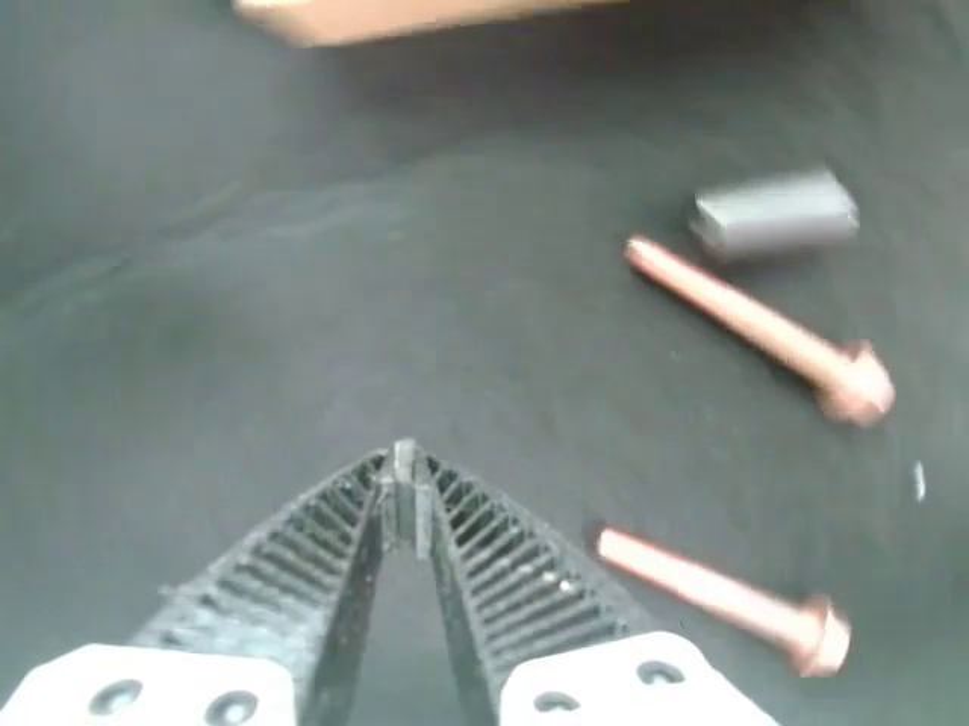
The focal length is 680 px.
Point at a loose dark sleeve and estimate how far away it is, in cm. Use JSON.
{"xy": [774, 212], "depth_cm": 18.5}
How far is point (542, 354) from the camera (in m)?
0.20
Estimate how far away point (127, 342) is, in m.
0.22
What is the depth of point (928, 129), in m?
0.18
